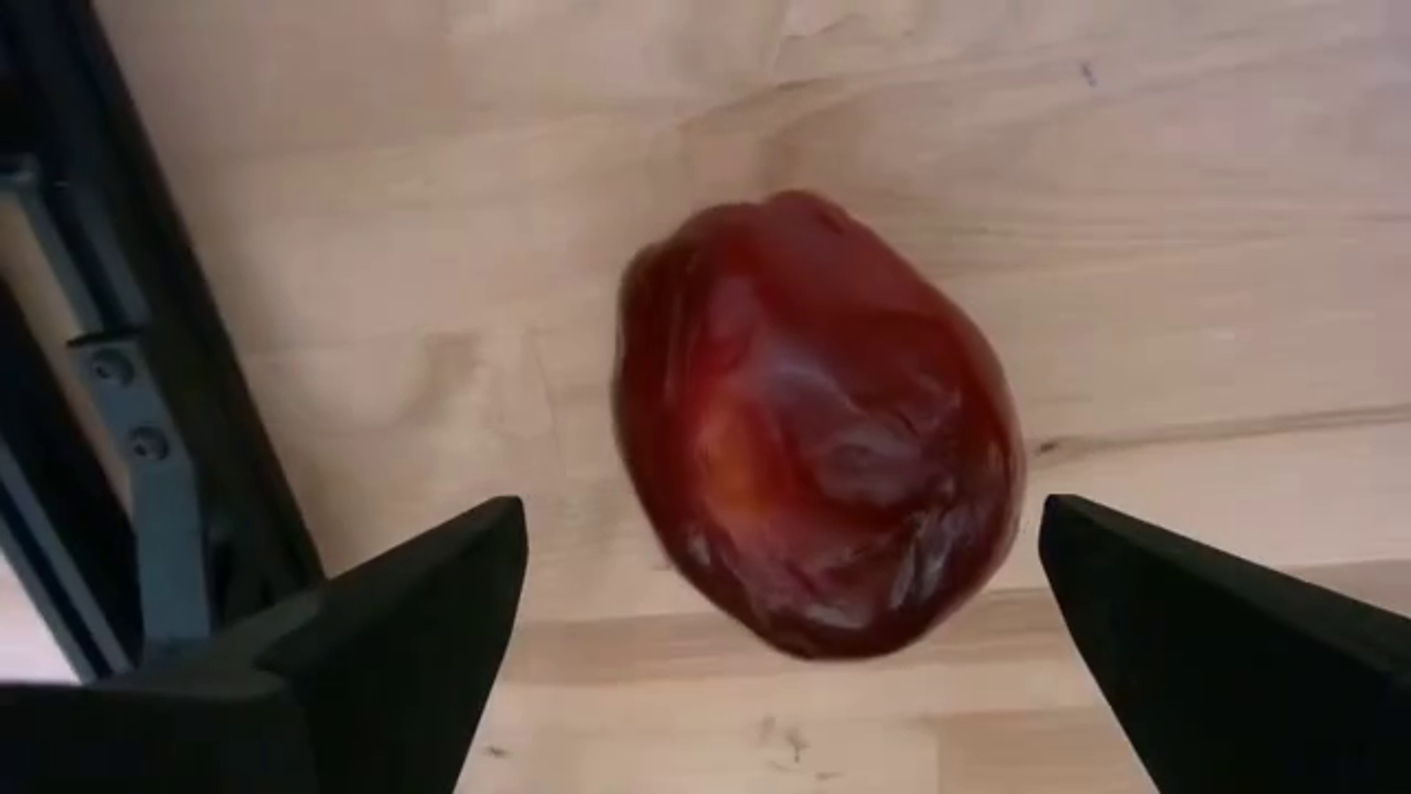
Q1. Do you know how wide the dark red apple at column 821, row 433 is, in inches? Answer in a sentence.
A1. To grasp the dark red apple at column 821, row 433, the gripper must open about 2.5 inches.

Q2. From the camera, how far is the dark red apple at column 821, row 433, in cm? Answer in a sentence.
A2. The dark red apple at column 821, row 433 is at a depth of 10.8 centimetres.

